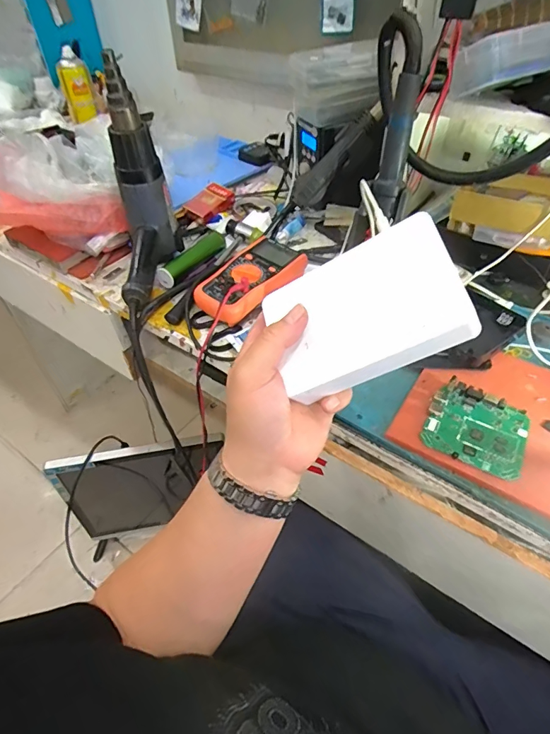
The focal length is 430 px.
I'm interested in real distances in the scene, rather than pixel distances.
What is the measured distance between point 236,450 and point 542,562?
330 mm

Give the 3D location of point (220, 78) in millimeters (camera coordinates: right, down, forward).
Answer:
(-142, -760, 1129)

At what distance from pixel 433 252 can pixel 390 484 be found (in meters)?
0.277

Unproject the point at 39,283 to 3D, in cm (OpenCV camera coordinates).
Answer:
(-45.3, -16.0, 82.4)

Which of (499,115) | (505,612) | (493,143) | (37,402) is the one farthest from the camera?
(37,402)

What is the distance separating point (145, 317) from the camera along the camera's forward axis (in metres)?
0.660

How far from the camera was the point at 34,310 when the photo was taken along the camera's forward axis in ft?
2.990

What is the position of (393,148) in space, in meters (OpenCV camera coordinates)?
(0.152, -0.280, 0.551)

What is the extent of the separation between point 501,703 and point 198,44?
1.419 m

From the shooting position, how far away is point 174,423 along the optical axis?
1.623m

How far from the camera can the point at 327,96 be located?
2.392 feet

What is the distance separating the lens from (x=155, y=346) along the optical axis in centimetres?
80.0

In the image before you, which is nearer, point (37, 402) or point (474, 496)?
point (474, 496)

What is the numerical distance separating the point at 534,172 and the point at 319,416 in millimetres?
693

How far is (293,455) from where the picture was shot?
31.8 centimetres

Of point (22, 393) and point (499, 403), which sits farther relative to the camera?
point (22, 393)

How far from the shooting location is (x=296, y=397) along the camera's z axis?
315 mm

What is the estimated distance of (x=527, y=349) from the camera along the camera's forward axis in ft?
1.838

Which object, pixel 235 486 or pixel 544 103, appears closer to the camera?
pixel 235 486

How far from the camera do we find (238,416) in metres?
0.302

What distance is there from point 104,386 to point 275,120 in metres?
1.104

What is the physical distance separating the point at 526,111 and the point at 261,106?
79.3 cm

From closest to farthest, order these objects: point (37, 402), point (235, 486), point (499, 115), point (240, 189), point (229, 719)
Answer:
point (229, 719) < point (235, 486) < point (499, 115) < point (240, 189) < point (37, 402)
